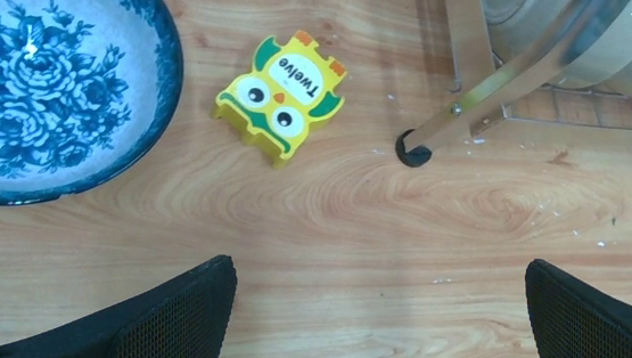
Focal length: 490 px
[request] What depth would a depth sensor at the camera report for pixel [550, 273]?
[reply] Pixel [550, 273] sits about 4.8 in away.
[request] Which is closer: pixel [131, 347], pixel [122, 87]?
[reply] It looks like pixel [131, 347] is nearer.
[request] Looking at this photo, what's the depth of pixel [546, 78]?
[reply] I'd say 8.2 in.
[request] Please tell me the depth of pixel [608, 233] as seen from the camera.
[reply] It's roughly 13.6 in from the lens.
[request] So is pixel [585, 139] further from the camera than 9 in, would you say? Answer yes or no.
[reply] yes
